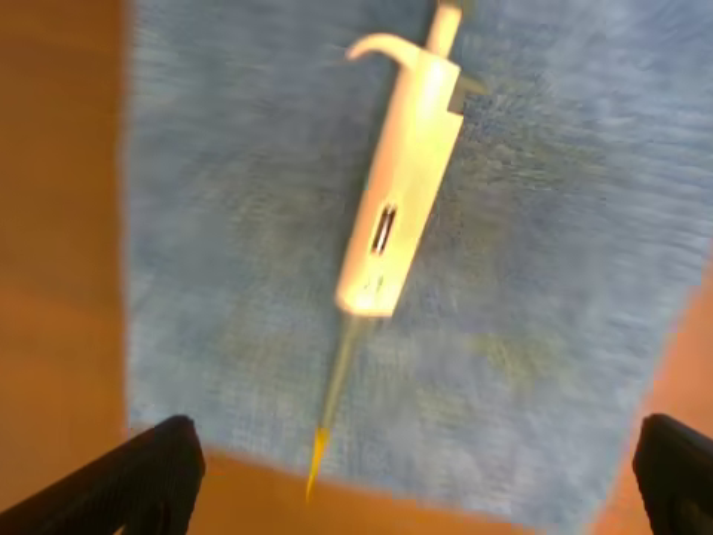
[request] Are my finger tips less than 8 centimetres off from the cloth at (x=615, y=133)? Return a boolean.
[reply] False
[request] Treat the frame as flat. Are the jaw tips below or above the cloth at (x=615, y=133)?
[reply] Below
